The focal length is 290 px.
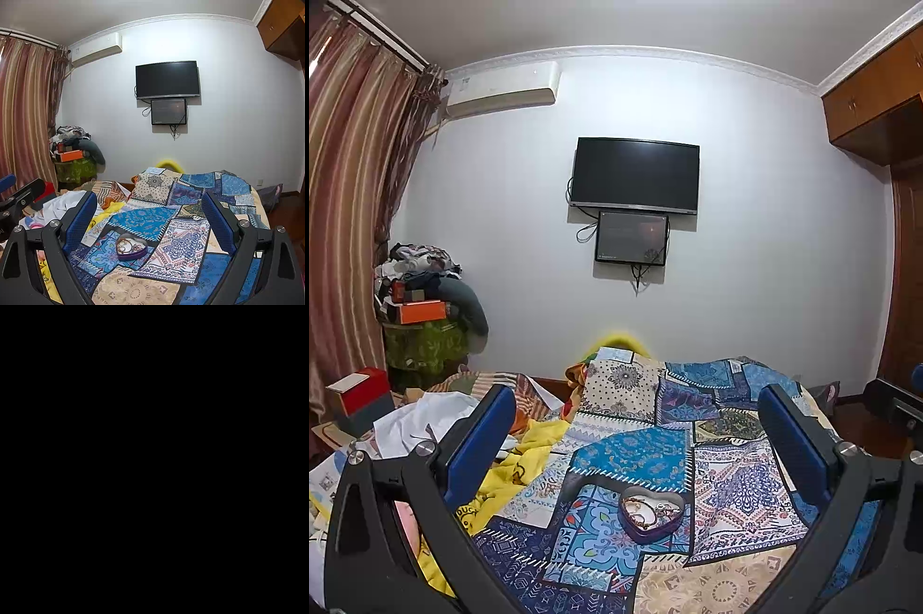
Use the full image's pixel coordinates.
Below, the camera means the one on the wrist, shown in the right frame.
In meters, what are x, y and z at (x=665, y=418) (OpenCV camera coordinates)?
(0.138, 0.324, 0.789)

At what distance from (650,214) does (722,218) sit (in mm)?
447

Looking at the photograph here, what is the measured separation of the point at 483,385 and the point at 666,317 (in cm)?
108.6

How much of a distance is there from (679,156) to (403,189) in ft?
6.486

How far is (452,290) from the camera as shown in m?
1.476

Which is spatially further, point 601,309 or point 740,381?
point 601,309

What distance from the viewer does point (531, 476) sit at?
0.507 m

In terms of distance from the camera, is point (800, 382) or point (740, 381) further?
point (800, 382)

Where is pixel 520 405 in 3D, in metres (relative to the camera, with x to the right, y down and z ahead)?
(-0.385, 0.386, 1.063)

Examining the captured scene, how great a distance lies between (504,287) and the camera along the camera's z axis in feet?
5.716

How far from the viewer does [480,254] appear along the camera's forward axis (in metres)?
1.723

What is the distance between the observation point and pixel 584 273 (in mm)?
1705

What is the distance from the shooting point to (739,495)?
34.7cm

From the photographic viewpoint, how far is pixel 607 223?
5.194ft

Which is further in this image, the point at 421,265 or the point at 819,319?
the point at 819,319

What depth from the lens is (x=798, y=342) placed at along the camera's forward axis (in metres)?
1.678

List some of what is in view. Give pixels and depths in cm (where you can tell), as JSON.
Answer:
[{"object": "TV", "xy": [637, 175], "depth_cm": 153.9}, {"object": "wardrobe", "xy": [920, 236]}, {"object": "patchwork bedspread", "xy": [731, 482], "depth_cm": 40.6}, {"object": "purple heart-shaped tin", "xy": [652, 515], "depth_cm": 34.1}]

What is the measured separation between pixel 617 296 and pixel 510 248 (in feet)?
2.422
